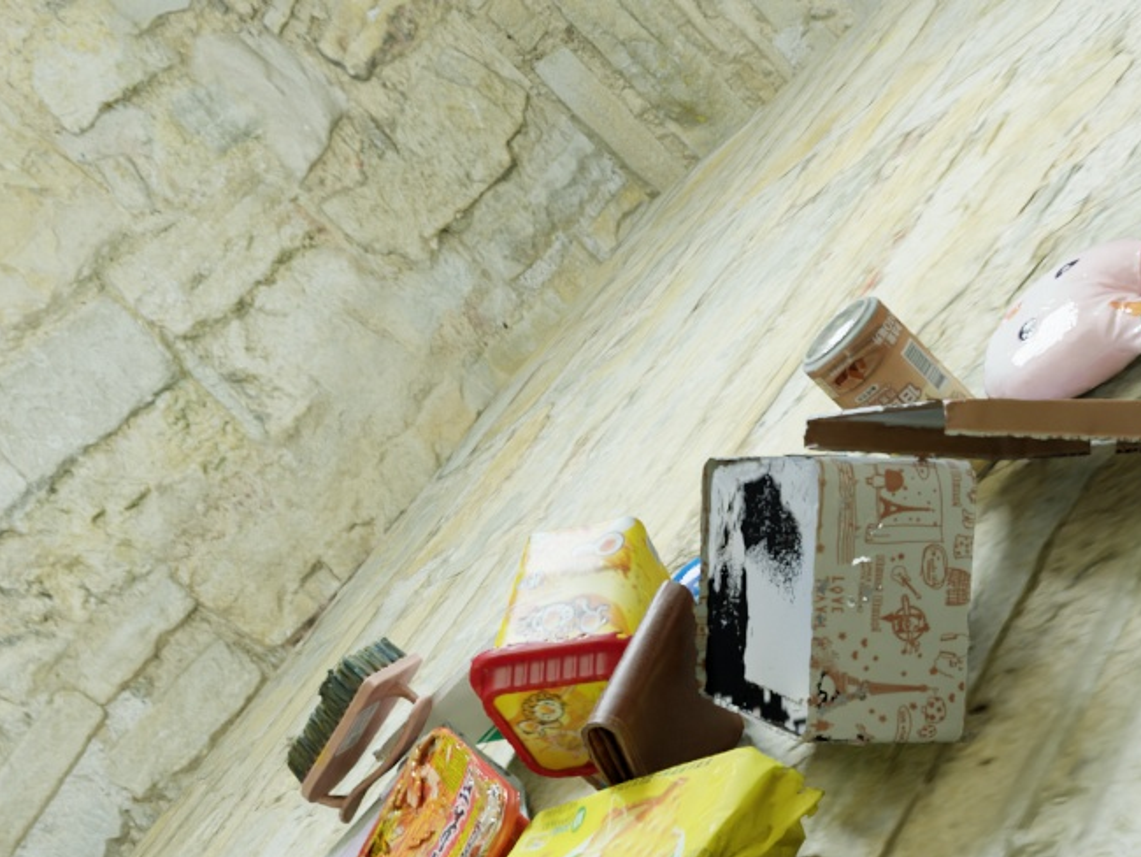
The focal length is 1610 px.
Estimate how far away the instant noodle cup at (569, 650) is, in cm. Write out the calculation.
Edge pixels: (627, 517), (538, 774)
Physical size across the line of sight ≈ 16.1 cm
Size in the image = √((627 − 538)² + (774 − 517)²) = 272 px
Depth = focal length × physical size ÷ size in the image = 1610 × 16.1 ÷ 272 = 95.3 cm
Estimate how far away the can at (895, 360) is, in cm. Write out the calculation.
Edge pixels: (859, 298), (960, 398)
Physical size across the line of sight ≈ 8.2 cm
Size in the image = √((960 − 859)² + (398 − 298)²) = 142 px
Depth = focal length × physical size ÷ size in the image = 1610 × 8.2 ÷ 142 = 93.0 cm
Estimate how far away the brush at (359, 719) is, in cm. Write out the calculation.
Edge pixels: (413, 654), (304, 799)
Physical size across the line of sight ≈ 13.1 cm
Size in the image = √((413 − 304)² + (799 − 654)²) = 181 px
Depth = focal length × physical size ÷ size in the image = 1610 × 13.1 ÷ 181 = 116.5 cm
